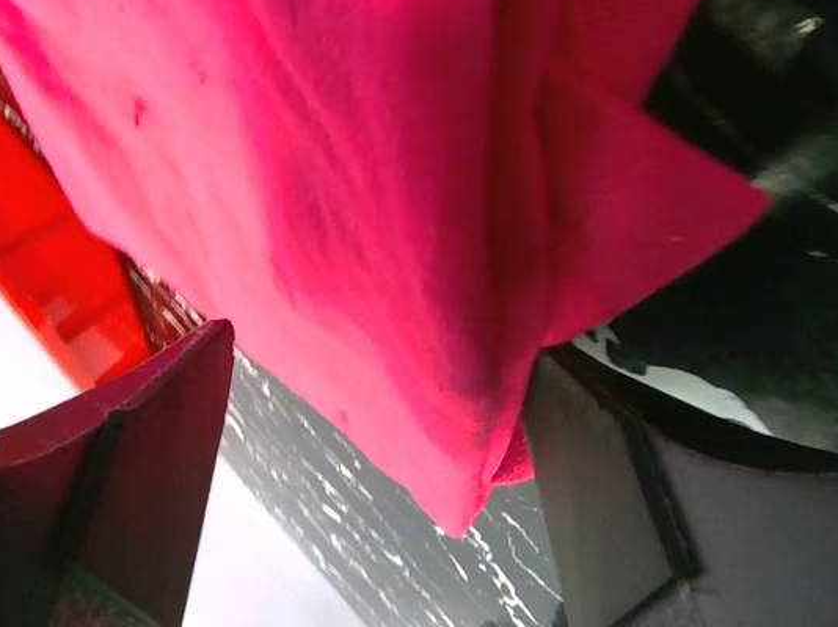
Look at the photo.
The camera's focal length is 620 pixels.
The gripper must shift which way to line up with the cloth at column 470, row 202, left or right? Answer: right
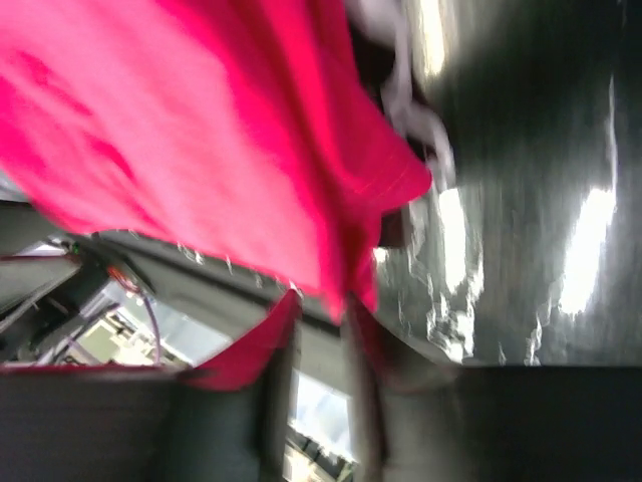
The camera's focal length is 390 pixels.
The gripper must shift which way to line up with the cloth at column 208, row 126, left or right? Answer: left
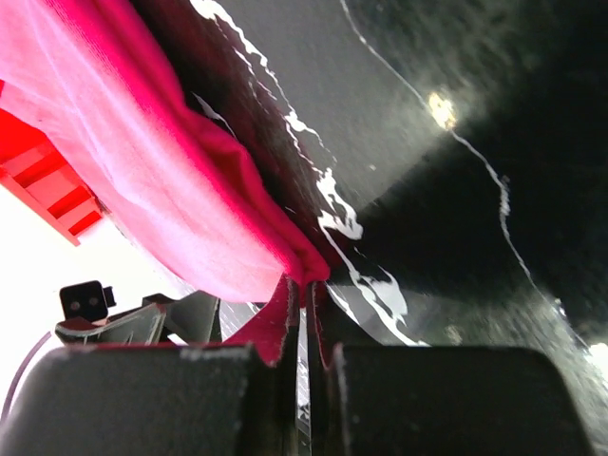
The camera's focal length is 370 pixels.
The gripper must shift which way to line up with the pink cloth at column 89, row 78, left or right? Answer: left
